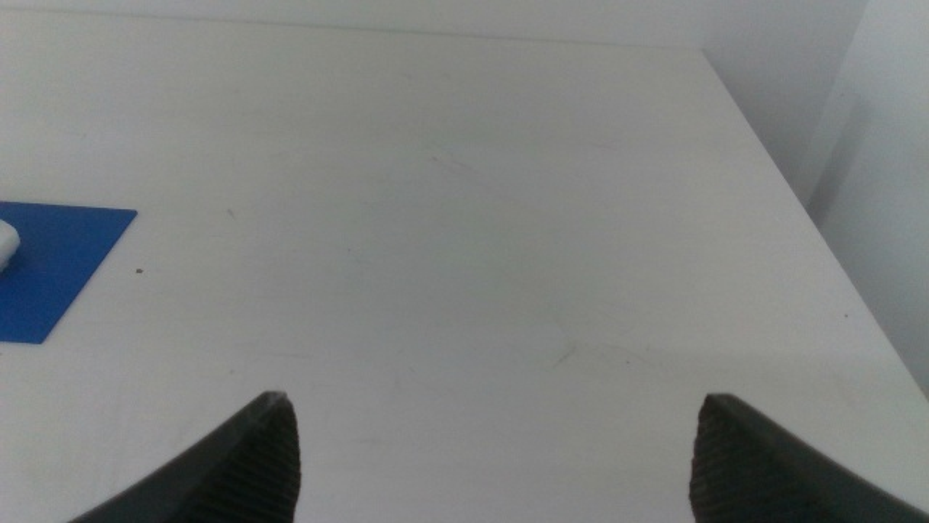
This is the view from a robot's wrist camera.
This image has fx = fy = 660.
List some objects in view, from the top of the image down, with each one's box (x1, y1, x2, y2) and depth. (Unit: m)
white object: [0, 12, 929, 523]; 0.354 m
blue mat: [0, 202, 136, 344]; 0.352 m
white object: [0, 219, 20, 272]; 0.339 m

